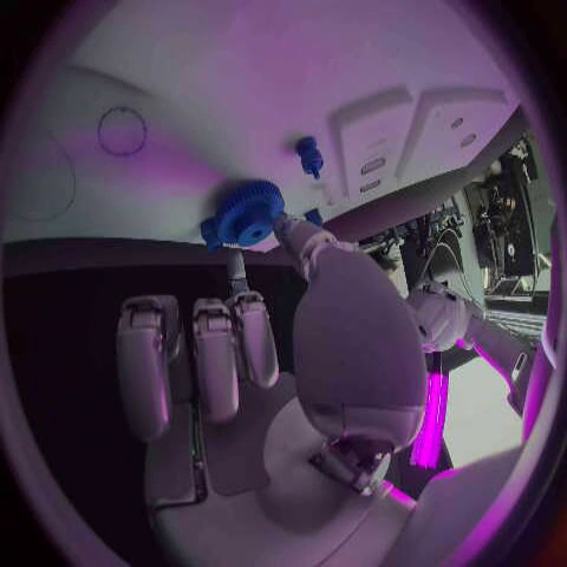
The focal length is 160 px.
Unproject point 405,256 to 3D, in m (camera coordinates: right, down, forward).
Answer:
(1.029, -0.169, 1.045)

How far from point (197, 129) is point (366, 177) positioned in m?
0.148

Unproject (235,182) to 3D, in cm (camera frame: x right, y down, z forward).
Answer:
(-3.1, -5.9, 10.6)

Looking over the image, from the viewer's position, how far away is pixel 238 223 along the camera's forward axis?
125mm

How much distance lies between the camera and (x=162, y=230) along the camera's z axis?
0.386 feet

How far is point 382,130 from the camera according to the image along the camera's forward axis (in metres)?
0.075

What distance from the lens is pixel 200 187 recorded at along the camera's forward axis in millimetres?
95

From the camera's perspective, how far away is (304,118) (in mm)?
71

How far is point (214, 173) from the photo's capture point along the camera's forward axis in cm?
8.9

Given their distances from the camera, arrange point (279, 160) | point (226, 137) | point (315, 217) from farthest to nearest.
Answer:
point (315, 217)
point (279, 160)
point (226, 137)

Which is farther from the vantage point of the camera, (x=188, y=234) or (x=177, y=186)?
(x=188, y=234)

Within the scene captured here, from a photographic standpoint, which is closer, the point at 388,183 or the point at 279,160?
the point at 279,160

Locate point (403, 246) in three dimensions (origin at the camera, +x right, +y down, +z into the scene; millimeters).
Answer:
(1014, -239, 1052)

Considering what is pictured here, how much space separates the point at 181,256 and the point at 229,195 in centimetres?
14.0

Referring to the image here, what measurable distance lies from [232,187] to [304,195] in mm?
78

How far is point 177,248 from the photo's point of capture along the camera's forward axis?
0.594 ft

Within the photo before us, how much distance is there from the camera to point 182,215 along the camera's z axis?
0.113 metres

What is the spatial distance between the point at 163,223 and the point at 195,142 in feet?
0.243

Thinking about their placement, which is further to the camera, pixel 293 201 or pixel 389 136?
pixel 293 201

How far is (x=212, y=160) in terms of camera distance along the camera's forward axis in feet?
0.257

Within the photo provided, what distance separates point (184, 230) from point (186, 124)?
0.098 metres

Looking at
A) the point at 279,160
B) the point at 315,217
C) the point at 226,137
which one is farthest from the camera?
the point at 315,217

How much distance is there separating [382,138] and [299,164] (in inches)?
2.55
